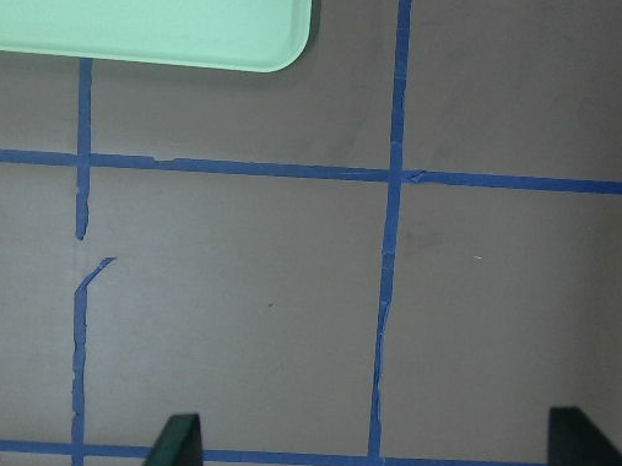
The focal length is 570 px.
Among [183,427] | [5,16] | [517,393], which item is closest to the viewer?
[183,427]

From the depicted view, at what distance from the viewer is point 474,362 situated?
1.536 feet

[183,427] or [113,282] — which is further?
[113,282]

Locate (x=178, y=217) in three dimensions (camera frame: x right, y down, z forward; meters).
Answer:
(-0.105, -0.012, 0.454)

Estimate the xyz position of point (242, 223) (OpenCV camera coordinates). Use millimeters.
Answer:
(-55, -7, 455)

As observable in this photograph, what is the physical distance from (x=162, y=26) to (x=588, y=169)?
0.35m

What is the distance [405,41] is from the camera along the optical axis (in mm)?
437

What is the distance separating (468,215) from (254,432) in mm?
249

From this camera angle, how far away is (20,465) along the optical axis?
0.48 m

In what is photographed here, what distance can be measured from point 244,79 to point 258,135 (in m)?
0.04

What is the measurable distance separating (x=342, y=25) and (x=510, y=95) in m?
0.14

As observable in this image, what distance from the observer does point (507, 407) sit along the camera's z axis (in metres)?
0.47

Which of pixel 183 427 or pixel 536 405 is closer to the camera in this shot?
pixel 183 427

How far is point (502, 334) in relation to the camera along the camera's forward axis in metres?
0.47

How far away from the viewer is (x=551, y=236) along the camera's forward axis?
0.46m

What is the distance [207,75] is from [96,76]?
8.6cm

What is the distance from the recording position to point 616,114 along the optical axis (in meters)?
0.44

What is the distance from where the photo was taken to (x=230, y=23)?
434 mm

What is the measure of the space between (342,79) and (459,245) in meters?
0.16

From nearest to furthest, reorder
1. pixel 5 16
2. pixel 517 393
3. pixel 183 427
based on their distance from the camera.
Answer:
pixel 183 427 → pixel 5 16 → pixel 517 393

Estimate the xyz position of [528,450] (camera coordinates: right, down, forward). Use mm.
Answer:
(183, 183, 478)

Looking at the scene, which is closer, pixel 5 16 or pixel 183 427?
pixel 183 427

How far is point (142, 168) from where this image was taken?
450 mm
